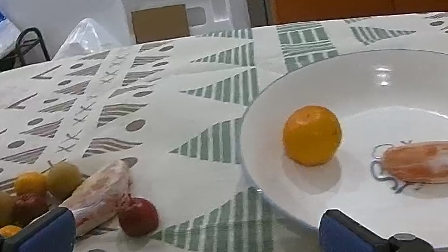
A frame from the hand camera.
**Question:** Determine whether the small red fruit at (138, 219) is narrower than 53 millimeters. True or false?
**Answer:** True

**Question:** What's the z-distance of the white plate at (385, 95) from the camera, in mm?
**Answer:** Looks like 296 millimeters.

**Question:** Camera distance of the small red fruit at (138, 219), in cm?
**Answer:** Roughly 24.7 centimeters.

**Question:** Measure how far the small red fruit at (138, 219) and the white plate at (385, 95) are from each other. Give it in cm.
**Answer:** Approximately 20.3 centimeters.

